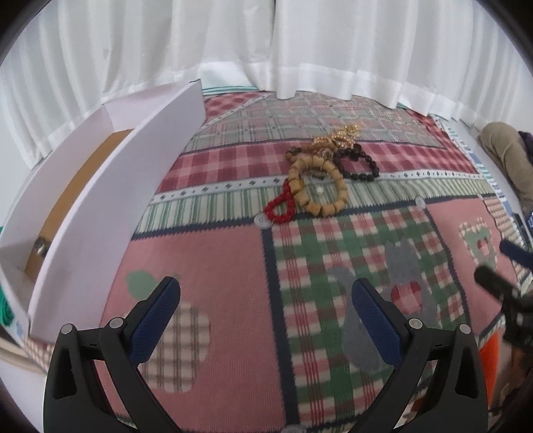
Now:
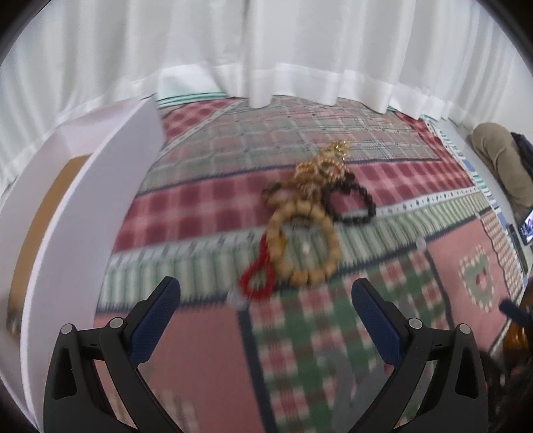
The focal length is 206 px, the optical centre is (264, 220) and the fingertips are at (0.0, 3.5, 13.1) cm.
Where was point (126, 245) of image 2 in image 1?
[170, 187]
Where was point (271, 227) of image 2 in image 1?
[292, 171]
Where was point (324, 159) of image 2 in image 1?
[337, 135]
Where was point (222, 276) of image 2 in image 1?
[251, 204]
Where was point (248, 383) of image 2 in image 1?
[264, 291]
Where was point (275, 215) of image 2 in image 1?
[295, 163]
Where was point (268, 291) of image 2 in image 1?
[288, 217]
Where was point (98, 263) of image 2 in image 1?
[141, 200]
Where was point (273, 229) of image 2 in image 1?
[294, 172]
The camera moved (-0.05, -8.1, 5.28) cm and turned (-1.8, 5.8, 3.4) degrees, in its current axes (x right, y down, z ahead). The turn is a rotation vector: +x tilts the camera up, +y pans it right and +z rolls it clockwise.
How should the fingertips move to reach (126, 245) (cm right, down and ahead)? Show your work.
Match in image 1: (170, 187)
Lens distortion: too large to triangulate
Depth ≈ 21.2 cm
Right of the camera ≈ -17.1 cm
Down from the camera ≈ 3.1 cm
Offset = (right, down, depth) - fingertips = (-17.1, 3.1, 21.2) - (0.0, 3.5, 13.1) = (-17.1, -0.4, 8.1) cm
Between the fingers? no
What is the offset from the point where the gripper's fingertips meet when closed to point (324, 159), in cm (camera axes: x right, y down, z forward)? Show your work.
Match in image 1: (337, 135)
Lens distortion: too large to triangulate
Depth ≈ 29.2 cm
Right of the camera ≈ 9.0 cm
Down from the camera ≈ -9.2 cm
Offset = (right, down, depth) - fingertips = (9.0, -9.2, 29.2) - (0.0, 3.5, 13.1) = (9.0, -12.7, 16.1) cm
Between the fingers? no
